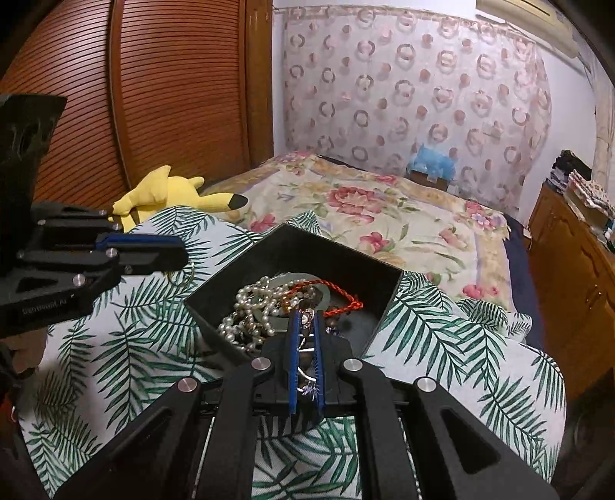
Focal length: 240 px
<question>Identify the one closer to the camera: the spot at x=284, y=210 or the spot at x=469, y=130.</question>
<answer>spot at x=284, y=210</answer>
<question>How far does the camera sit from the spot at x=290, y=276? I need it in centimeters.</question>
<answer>23</answer>
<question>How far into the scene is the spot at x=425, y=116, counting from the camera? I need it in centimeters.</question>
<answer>141</answer>
